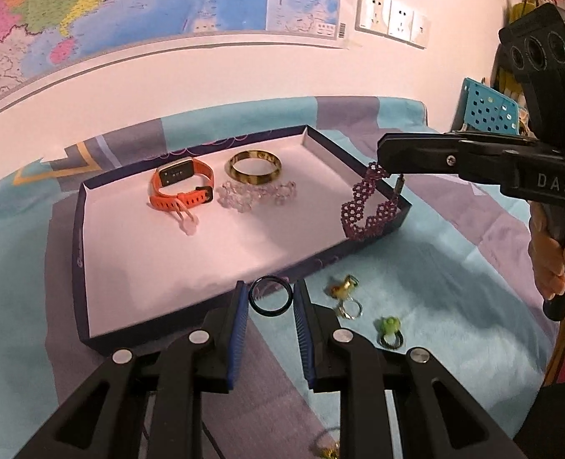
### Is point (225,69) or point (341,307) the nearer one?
Point (341,307) is closer to the camera.

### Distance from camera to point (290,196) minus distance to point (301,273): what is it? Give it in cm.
Depth difference is 7.4 cm.

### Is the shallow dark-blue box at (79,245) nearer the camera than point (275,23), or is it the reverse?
The shallow dark-blue box at (79,245) is nearer.

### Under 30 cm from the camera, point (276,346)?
Yes

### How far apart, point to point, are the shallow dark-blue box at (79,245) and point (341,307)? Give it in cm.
22.0 cm

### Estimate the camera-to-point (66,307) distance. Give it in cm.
I'd say 14.7 cm.

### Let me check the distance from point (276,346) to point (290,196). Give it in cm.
That's roughly 15.3 cm.

